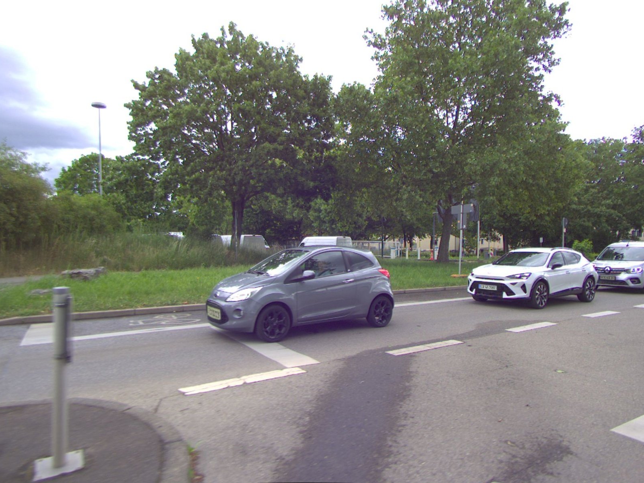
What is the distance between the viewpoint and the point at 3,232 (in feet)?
46.5

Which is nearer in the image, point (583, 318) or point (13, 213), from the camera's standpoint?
point (583, 318)

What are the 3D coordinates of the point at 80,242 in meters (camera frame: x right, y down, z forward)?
(-9.61, 0.03, 15.44)

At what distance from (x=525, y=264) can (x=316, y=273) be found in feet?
21.2

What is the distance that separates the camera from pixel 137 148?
70.8 feet

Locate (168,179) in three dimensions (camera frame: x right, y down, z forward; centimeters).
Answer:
(-821, -316, 2084)

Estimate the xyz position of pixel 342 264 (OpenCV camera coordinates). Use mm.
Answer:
(363, 404, 7147)

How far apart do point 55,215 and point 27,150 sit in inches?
97.2

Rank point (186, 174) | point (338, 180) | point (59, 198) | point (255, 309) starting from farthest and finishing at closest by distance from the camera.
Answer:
point (338, 180), point (186, 174), point (59, 198), point (255, 309)

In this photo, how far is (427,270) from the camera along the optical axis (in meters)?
16.3

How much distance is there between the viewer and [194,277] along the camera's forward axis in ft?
36.2

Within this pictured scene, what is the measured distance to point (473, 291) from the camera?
10.8 meters

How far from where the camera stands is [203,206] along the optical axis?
52.4m

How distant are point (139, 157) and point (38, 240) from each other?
7378 millimetres

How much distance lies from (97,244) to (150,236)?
2911mm

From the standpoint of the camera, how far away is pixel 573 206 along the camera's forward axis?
43707mm

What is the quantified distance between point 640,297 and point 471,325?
297 inches

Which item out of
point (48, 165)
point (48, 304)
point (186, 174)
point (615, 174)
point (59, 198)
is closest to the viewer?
point (48, 304)

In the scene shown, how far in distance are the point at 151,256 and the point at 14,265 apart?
4.91 m

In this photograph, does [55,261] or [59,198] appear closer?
[55,261]

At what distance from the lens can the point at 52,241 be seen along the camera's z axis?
47.5ft

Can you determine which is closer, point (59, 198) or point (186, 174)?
point (59, 198)

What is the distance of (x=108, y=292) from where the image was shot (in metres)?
8.82
